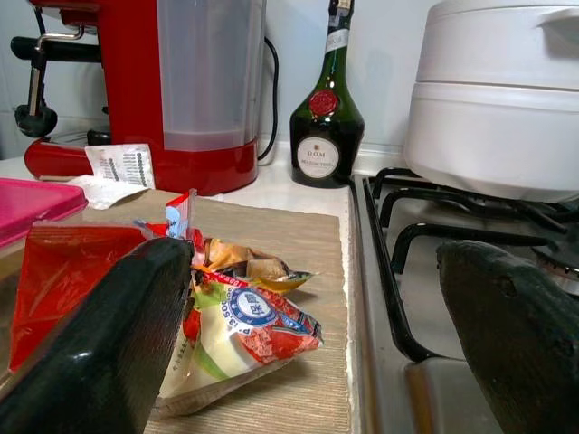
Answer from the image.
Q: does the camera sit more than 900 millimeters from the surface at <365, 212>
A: no
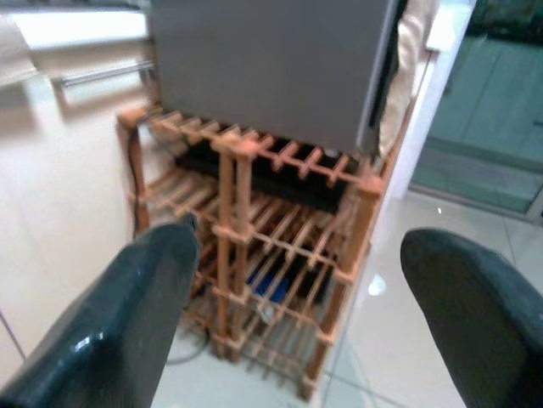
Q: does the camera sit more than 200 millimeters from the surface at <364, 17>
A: yes
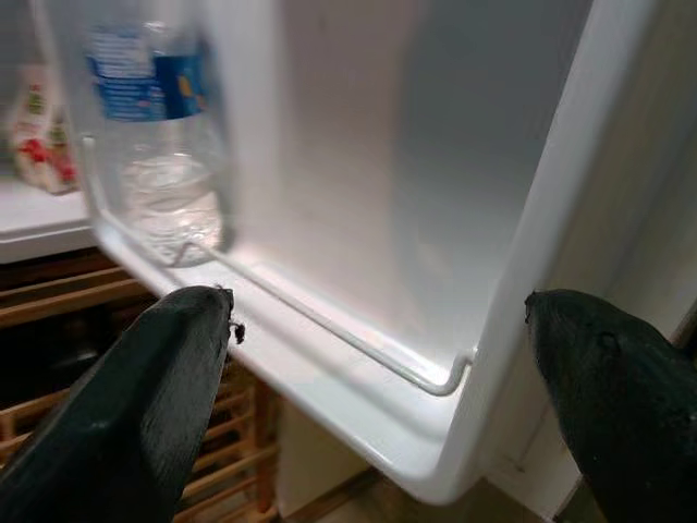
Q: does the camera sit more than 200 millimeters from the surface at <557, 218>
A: no
